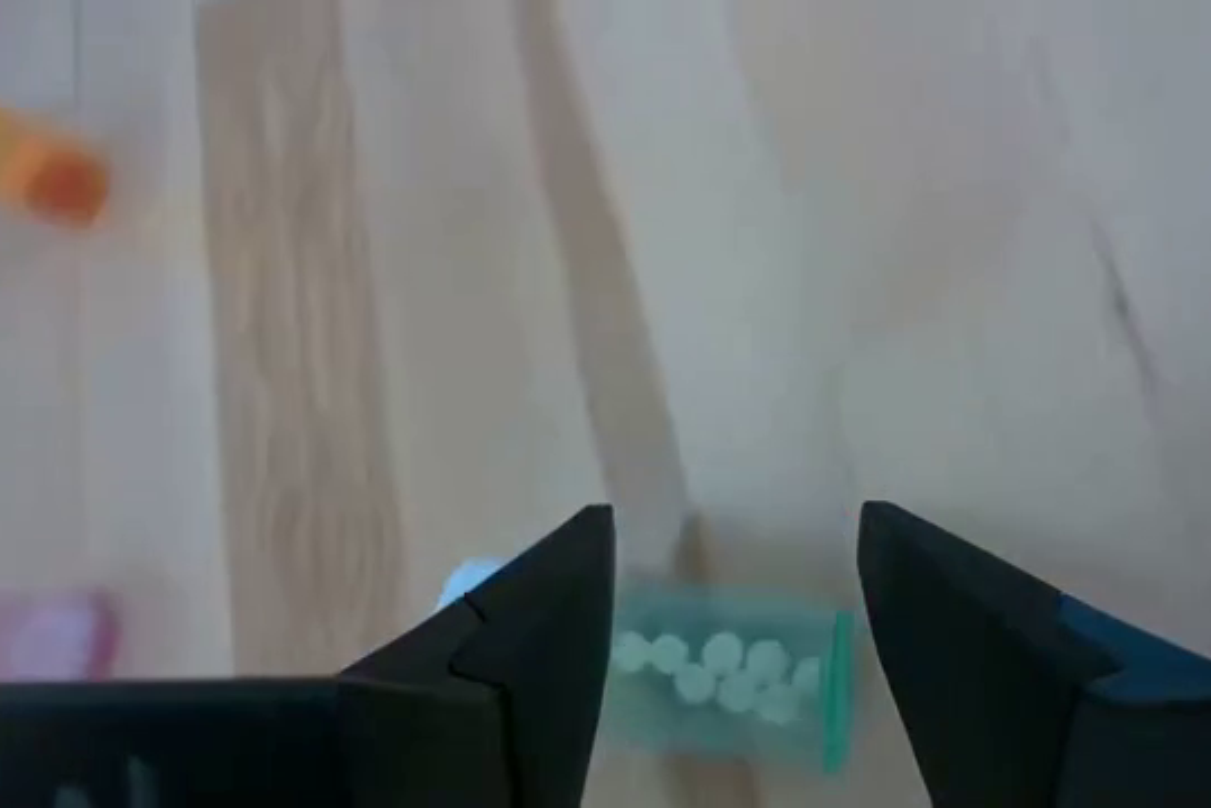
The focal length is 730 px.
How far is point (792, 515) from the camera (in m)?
0.12
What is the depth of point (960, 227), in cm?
12.2
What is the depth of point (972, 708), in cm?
7.4
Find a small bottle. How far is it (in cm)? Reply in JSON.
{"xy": [21, 164], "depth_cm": 17.7}
